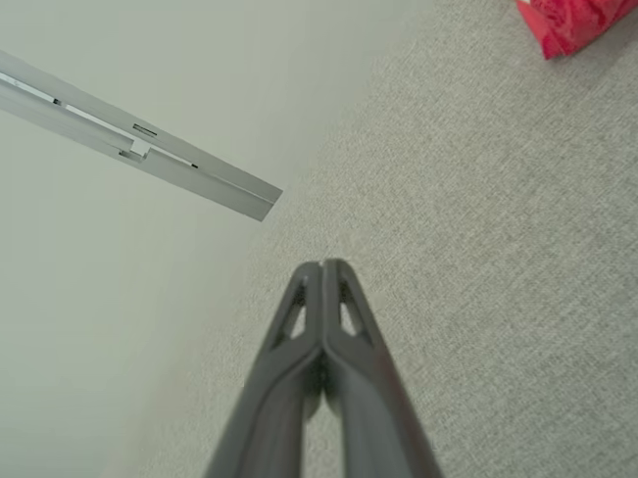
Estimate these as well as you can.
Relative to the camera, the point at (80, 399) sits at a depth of 1.05 m.
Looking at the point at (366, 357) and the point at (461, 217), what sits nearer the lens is the point at (366, 357).
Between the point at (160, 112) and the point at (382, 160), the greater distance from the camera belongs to the point at (160, 112).
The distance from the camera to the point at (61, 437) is 1.10 m.
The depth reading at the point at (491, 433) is 0.17 m.
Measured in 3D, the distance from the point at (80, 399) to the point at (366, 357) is 1.16 m.
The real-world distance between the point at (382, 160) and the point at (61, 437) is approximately 1.14 m.
